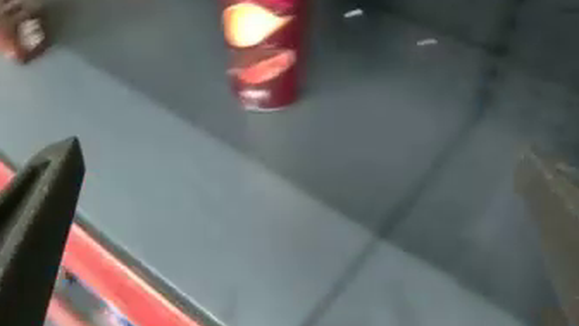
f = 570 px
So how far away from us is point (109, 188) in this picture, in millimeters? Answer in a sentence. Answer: Measured from the camera, point (109, 188) is 440 mm away.
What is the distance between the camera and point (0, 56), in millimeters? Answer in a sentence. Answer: Measured from the camera, point (0, 56) is 554 mm away.
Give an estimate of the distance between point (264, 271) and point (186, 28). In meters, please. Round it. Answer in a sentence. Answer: Measured point to point, point (264, 271) and point (186, 28) are 0.29 m apart.
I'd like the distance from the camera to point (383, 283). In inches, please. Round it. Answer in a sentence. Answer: The range from the camera to point (383, 283) is 15 in.
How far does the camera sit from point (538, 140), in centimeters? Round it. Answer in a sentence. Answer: From the viewpoint of this photo, point (538, 140) is 45 cm away.
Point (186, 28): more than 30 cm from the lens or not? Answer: Yep.
